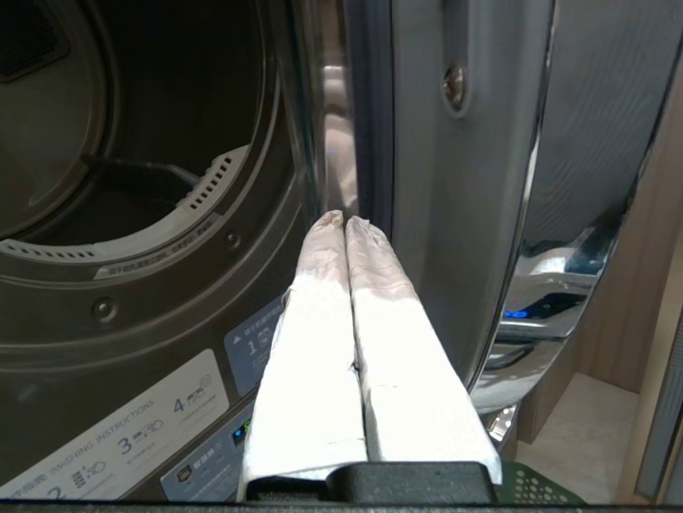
**In this picture, how far from the camera is the basket at (528, 486)?**
around 135.3 cm

**Quick one: depth of the spot at pixel (245, 252)?**
around 55.8 cm

**Which is the far one, the spot at pixel (259, 290) or the spot at pixel (159, 397)?**
the spot at pixel (259, 290)

**Which object has the greater depth, the spot at pixel (663, 391) or the spot at pixel (204, 468)?**
the spot at pixel (663, 391)

**the depth at the spot at pixel (176, 401)?**
around 48.5 cm

**How far does the spot at pixel (65, 463) lie from the point of view of this shot?**
around 39.5 cm

**Checking: how far is the basket at (528, 486) from the spot at pixel (65, 463)?**
around 132.0 cm

**Distance from the spot at pixel (663, 391) to the spot at pixel (245, 252)?**
around 122.1 cm

